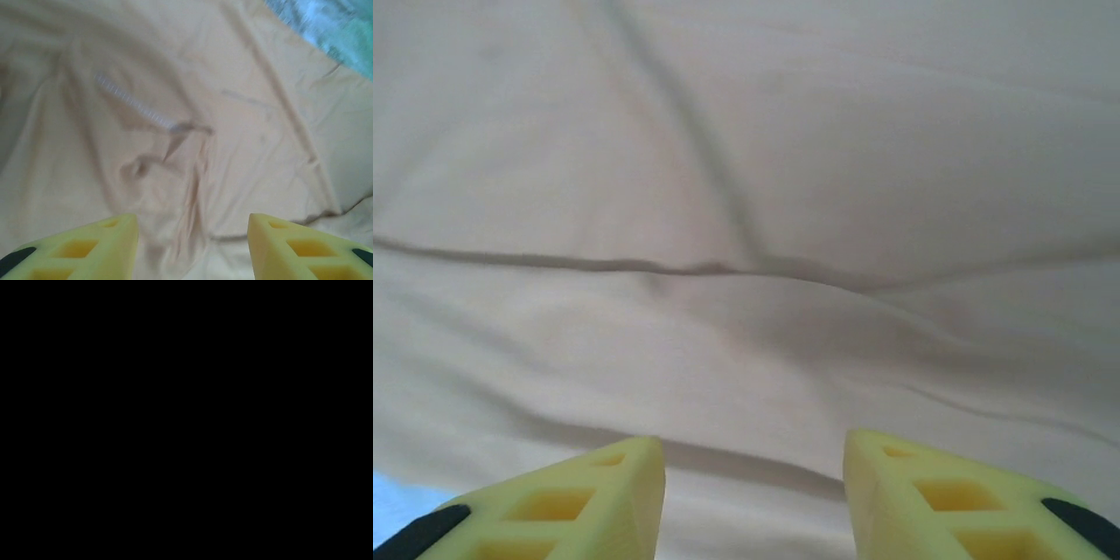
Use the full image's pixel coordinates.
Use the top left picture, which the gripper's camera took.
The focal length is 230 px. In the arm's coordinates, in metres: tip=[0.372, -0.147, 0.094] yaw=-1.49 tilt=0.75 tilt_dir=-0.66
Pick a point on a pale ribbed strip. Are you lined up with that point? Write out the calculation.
Pale ribbed strip: pixel (134, 105)
Going straight down, the gripper lands at: (132, 198)
Error right in the picture ≈ -0.001 m
Error up in the picture ≈ 0.065 m
Picture right, in the arm's axes = (cos(yaw), sin(yaw)) = (cos(-1.49), sin(-1.49)) = (0.081, -0.997)
Picture up, in the arm's axes = (-sin(yaw), cos(yaw)) = (0.997, 0.081)
Move = error right * picture right + error up * picture up = -0.001 * (0.081, -0.997) + 0.065 * (0.997, 0.081) = (0.065, 0.006) m
Goal = tip + move = (0.372, -0.147) + (0.065, 0.006) = (0.437, -0.141) m
Distance to move = sqrt(0.065^2 + 0.006^2) = 0.065 m
Lined up (within 0.02 m)? 0.065 >= 0.02, so no
